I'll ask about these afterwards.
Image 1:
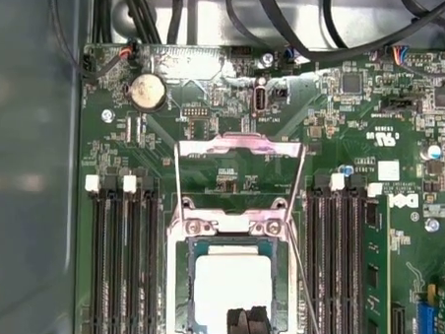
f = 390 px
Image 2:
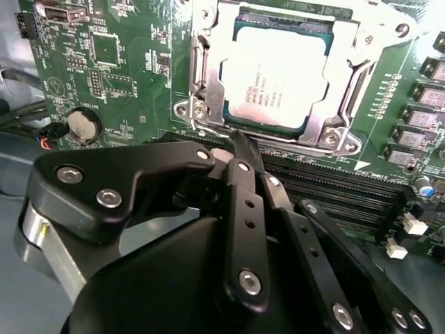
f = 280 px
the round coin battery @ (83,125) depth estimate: 17.6 cm
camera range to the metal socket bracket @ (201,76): 13.9 cm
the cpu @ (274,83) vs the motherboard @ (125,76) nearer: The cpu
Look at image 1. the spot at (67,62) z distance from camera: 21.6 cm
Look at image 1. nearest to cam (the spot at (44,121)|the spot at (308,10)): The spot at (44,121)
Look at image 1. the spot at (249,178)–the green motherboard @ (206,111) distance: 4.7 cm
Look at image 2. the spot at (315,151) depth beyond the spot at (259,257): 7.5 cm
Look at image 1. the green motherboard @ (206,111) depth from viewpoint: 23.4 cm
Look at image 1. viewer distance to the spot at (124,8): 25.0 cm
